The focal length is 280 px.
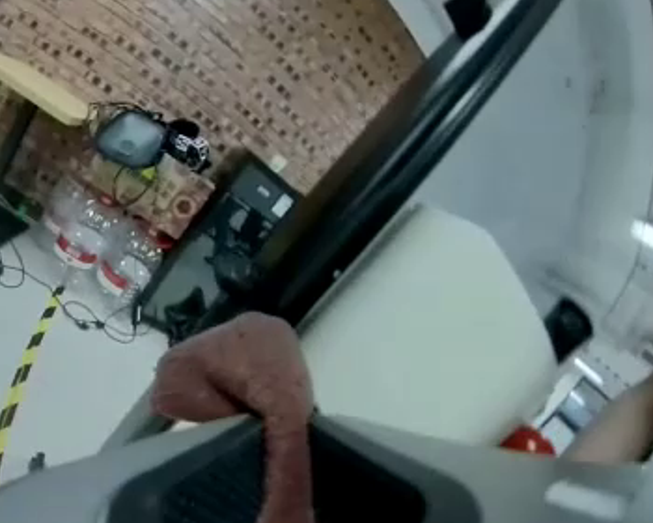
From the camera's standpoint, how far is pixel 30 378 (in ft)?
1.82

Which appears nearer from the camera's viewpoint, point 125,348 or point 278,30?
point 125,348

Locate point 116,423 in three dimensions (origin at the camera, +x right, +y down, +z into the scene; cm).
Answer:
(-69.2, 54.9, 70.3)

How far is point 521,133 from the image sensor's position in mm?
2191

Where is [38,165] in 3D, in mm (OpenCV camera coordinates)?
(-1481, -552, 999)

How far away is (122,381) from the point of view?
2.818ft

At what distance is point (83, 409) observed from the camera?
63.8cm

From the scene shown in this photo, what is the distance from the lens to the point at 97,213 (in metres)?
0.97

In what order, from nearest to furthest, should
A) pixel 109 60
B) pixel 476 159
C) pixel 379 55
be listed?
pixel 109 60
pixel 379 55
pixel 476 159

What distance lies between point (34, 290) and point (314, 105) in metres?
1.75

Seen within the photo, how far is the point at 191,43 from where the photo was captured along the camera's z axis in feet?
3.84

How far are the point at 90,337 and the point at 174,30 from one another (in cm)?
154.6

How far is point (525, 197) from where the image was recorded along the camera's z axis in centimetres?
279.7

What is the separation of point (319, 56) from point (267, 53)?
31.7 centimetres

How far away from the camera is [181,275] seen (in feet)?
4.04

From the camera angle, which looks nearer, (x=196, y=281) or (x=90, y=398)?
(x=90, y=398)

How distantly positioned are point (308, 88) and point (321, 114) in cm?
17.5

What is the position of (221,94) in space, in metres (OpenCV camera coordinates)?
(-0.537, -0.919, 1.352)

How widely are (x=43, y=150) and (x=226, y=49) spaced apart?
3.657 ft

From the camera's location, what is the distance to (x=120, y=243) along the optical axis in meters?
1.05

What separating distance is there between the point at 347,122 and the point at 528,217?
2517 millimetres

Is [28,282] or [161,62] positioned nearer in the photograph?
[28,282]

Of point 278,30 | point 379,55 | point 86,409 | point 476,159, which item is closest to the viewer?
point 86,409
